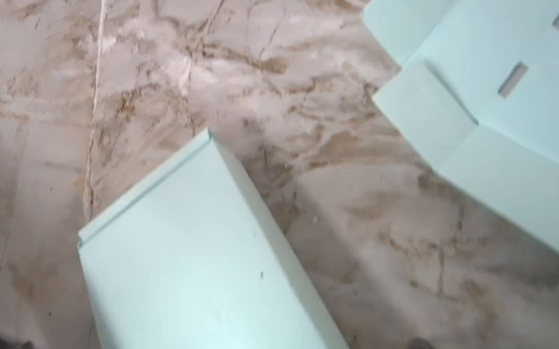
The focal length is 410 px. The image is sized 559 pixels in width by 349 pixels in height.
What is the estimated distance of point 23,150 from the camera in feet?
1.121

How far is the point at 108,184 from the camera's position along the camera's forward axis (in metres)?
0.294

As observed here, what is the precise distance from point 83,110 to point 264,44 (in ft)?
0.560

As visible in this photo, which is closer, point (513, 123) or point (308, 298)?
point (308, 298)

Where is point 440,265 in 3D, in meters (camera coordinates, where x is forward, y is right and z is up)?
(0.210, 0.073, -0.039)

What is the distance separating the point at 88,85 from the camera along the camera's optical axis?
34.1cm

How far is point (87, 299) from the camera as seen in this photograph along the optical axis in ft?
0.874

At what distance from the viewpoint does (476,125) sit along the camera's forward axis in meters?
0.224

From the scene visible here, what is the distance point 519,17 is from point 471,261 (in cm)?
12.8

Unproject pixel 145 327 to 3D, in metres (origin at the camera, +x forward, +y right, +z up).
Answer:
(0.201, -0.067, -0.070)

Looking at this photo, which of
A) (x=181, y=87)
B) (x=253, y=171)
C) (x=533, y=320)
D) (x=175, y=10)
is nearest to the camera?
(x=533, y=320)

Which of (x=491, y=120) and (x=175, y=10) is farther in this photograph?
(x=175, y=10)

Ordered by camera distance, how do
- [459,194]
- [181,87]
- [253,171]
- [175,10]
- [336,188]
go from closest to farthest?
[459,194] < [336,188] < [253,171] < [181,87] < [175,10]

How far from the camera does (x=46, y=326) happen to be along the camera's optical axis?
0.884 ft

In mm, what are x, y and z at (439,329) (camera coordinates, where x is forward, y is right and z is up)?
(202, 69, -63)

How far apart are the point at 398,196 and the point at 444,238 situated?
0.091 ft

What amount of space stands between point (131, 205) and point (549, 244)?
202 millimetres

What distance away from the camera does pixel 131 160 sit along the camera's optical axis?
29.5 cm

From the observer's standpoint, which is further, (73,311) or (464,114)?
(73,311)

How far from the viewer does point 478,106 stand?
227 mm

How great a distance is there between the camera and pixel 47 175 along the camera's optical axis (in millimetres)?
320

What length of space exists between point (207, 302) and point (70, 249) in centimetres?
15.0

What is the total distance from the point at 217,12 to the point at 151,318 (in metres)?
0.224
